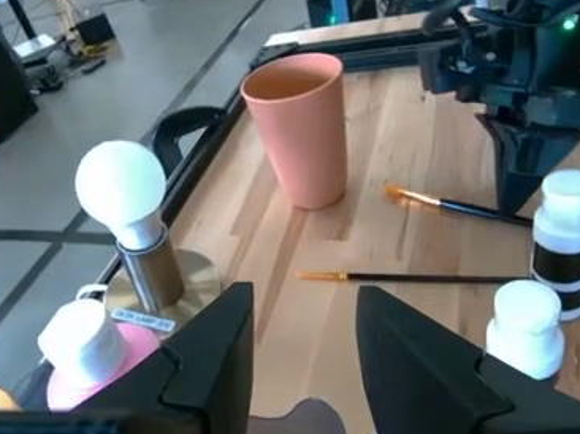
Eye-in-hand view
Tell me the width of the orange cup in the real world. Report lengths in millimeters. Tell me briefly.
Looks like 71 mm.
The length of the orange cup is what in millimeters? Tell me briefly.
Approximately 136 mm.
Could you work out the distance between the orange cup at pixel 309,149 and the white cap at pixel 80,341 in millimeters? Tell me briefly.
About 286 mm apart.
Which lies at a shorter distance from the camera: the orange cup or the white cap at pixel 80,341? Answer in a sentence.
The white cap is closer to the camera.
